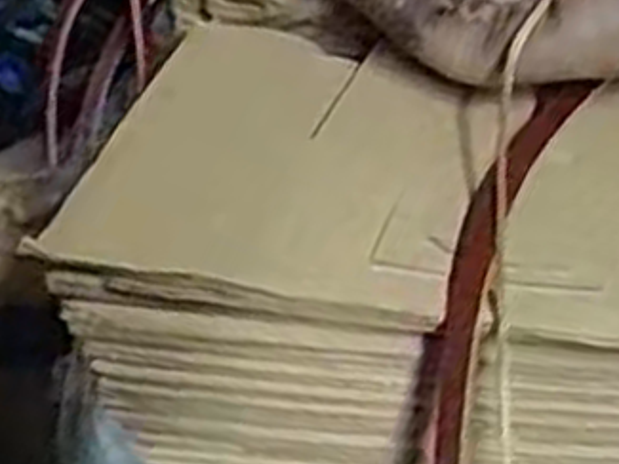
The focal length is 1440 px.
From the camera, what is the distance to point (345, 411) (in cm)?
23.8

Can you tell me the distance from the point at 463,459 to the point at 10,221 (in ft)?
0.779

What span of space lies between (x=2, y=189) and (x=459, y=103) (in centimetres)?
19.7

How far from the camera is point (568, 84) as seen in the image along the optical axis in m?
0.266

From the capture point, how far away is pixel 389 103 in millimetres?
291

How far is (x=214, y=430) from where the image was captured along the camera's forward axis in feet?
0.802

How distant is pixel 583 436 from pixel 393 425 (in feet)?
0.103

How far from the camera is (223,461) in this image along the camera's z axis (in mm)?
243

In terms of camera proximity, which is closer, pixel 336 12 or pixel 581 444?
pixel 581 444

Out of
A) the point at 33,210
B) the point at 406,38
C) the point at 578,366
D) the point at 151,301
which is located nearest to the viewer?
the point at 578,366

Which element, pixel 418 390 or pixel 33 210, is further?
pixel 33 210

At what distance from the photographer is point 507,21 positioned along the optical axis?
26.9cm

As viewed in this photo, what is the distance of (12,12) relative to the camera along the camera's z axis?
1.620ft

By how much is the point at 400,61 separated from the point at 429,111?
14 millimetres

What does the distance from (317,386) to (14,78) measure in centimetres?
28.6

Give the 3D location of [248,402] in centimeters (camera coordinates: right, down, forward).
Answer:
(-1.0, 2.8, 24.3)

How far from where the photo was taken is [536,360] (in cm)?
22.8

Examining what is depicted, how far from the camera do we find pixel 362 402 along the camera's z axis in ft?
0.779

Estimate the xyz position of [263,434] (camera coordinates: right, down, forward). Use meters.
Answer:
(-0.008, 0.034, 0.242)

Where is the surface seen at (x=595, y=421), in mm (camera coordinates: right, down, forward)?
(45, 30, 227)

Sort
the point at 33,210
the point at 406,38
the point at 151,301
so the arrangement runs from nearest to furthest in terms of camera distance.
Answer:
the point at 151,301 → the point at 406,38 → the point at 33,210

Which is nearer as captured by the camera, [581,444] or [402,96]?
[581,444]
